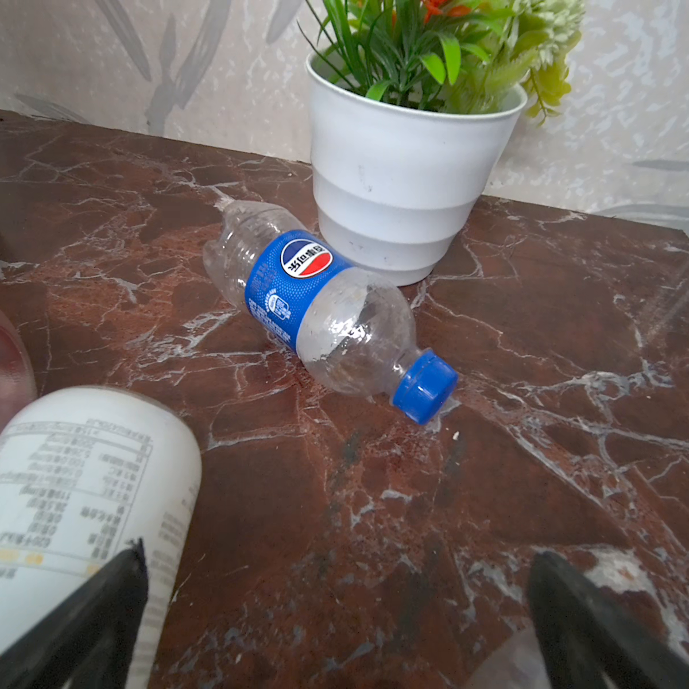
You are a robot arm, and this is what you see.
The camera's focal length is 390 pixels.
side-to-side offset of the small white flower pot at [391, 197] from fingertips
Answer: Right 0.036 m
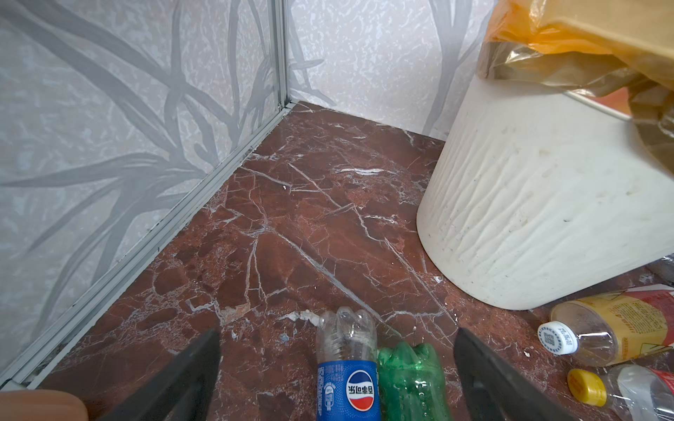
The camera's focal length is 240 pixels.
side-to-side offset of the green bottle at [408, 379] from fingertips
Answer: Right 0.068 m
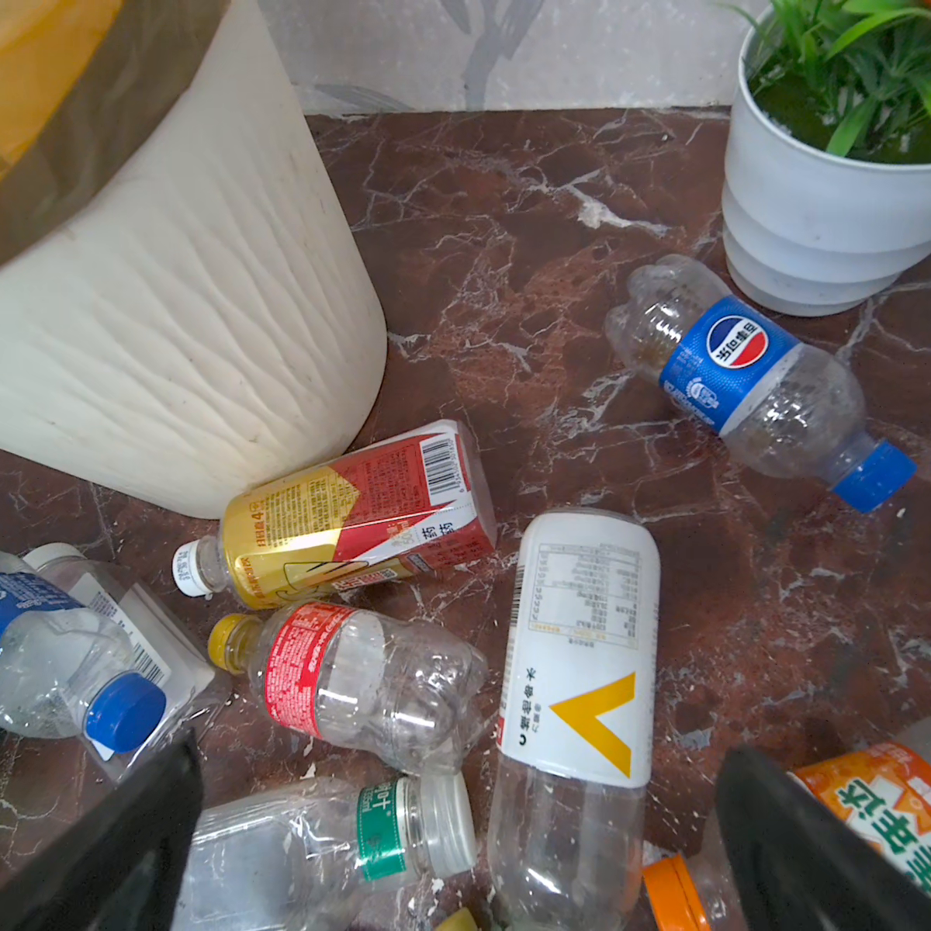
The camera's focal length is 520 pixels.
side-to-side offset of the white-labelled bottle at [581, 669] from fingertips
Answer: Right 0.055 m
